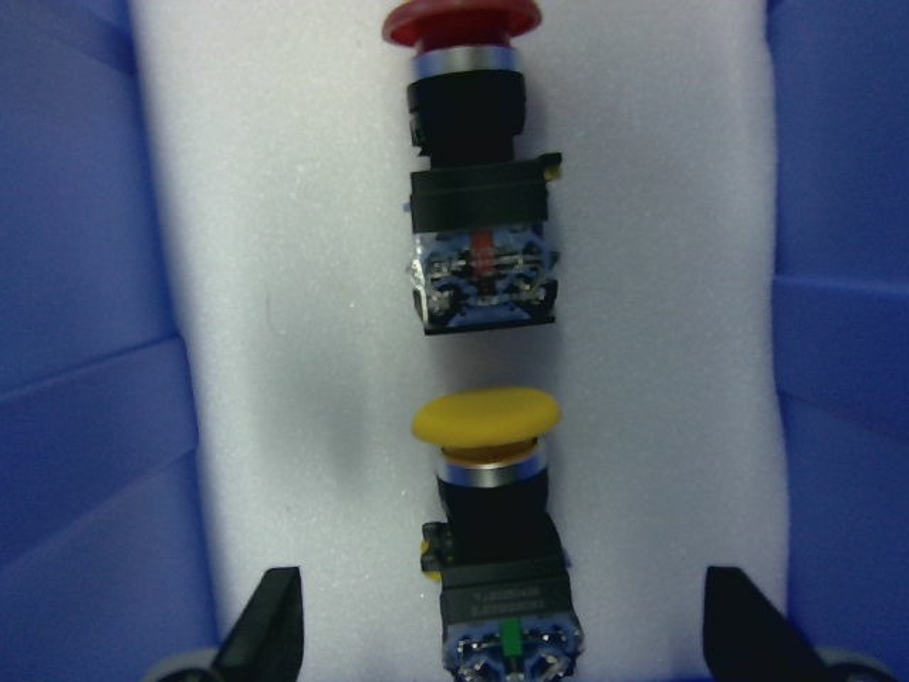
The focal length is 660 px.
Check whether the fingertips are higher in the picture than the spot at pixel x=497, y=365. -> No.
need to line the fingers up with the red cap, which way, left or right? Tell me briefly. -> Left!
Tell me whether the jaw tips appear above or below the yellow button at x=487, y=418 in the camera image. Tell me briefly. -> The jaw tips appear below the yellow button at x=487, y=418 in the camera image.
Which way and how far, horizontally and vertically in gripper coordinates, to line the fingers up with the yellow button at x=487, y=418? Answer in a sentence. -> You'd move 0.2 inches to the left and 1.5 inches up.
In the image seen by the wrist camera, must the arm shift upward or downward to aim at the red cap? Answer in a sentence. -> Shift up.
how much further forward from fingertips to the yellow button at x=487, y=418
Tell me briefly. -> Close to 0.4 inches.
